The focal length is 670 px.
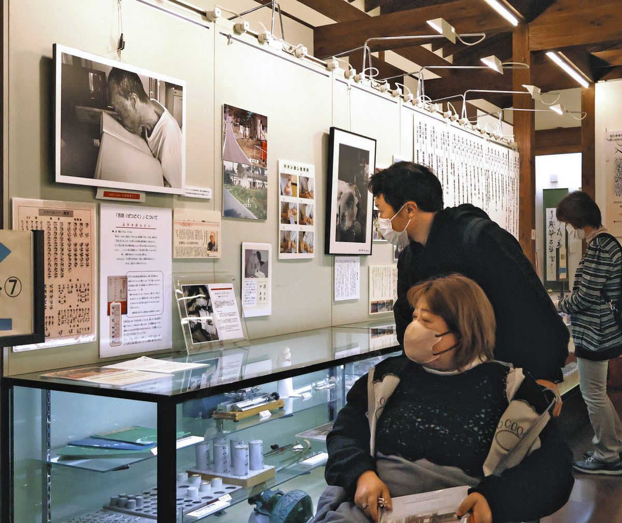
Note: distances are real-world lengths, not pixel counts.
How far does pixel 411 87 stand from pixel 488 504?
283 inches

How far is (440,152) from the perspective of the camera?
4.86 meters

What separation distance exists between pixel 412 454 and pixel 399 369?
0.74ft

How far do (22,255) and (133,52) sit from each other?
116 centimetres

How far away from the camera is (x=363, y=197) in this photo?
4012 mm

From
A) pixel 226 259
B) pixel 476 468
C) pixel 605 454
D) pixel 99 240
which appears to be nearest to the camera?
pixel 476 468

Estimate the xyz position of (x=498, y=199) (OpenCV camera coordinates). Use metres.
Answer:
(1.60, -0.53, 5.77)

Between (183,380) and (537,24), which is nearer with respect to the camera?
(183,380)

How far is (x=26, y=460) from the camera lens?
2123 mm

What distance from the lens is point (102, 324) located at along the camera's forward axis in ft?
7.88

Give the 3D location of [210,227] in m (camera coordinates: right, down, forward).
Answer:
(-0.43, -0.15, 2.90)

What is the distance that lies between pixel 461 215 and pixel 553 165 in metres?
8.02

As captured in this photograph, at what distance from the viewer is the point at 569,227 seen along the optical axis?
4184 mm

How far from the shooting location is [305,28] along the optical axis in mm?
5820

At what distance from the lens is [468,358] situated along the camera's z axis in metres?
1.72

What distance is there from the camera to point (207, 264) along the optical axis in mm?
2900

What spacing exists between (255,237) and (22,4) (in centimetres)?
140

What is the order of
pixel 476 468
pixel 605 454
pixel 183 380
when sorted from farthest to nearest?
pixel 605 454 → pixel 183 380 → pixel 476 468

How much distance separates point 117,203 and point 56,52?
0.55 metres

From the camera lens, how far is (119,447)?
2.01 m

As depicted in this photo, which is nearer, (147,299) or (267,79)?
(147,299)

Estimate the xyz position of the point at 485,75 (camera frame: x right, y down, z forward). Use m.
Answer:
(1.90, -2.02, 7.33)

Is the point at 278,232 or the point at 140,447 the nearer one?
the point at 140,447
